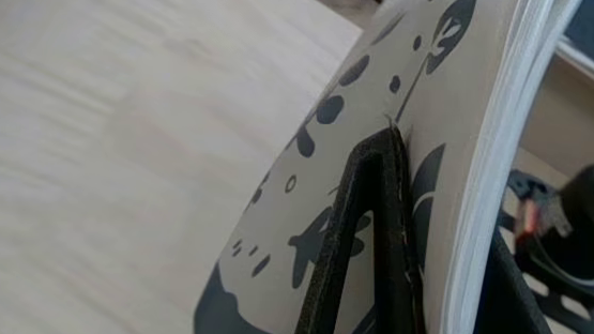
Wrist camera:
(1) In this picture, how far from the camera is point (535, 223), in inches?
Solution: About 23.3 inches from the camera.
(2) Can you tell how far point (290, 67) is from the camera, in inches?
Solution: Roughly 14.1 inches.
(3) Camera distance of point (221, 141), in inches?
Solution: Somewhere near 12.4 inches.
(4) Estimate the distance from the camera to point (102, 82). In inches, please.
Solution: It's about 11.9 inches away.
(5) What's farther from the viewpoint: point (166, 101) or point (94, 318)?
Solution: It's point (166, 101).
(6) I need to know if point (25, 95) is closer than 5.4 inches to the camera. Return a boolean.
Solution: False
